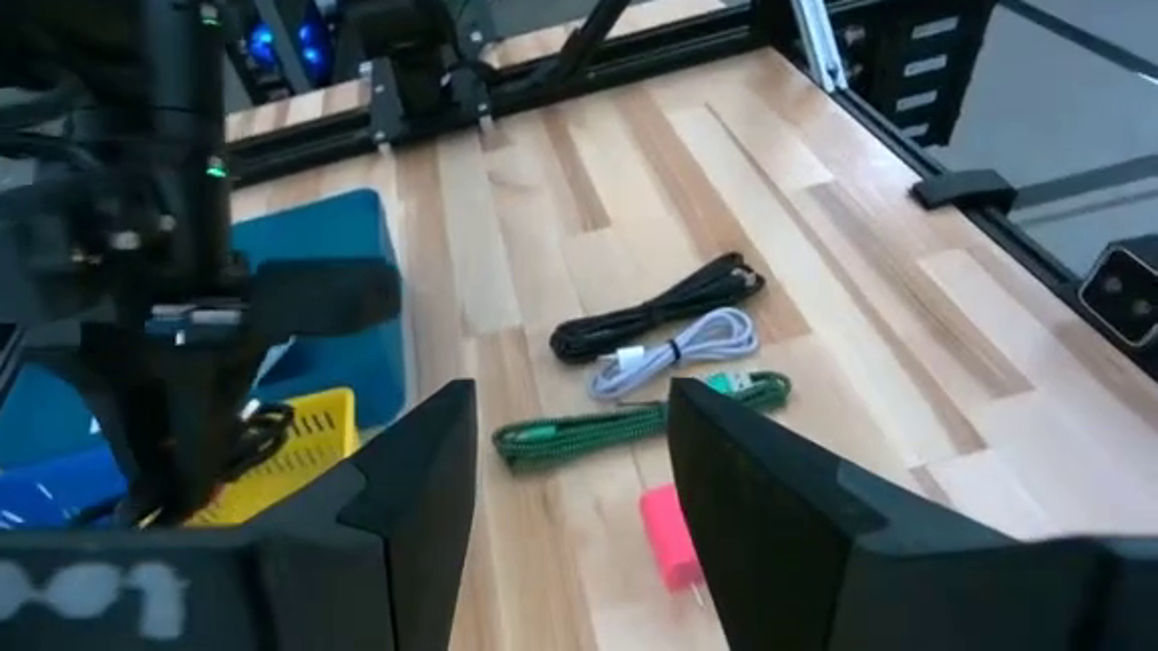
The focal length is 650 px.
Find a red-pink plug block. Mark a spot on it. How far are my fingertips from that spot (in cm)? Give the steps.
Where the fingertips would meet: pixel (579, 409), depth ~ 11.0 cm
Red-pink plug block: pixel (660, 501), depth ~ 31.6 cm
Ahead = object depth - fingertip depth = 31.6 - 11.0 = 20.6 cm
Right of the fingertips ~ 5.9 cm
Down from the fingertips ~ 8.1 cm
Total distance = sqrt(ahead**2 + right**2 + down**2) = sqrt(20.6**2 + 5.9**2 + 8.1**2) = 22.9 cm
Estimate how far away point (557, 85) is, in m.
0.68
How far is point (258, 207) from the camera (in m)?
0.65
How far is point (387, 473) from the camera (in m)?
0.07
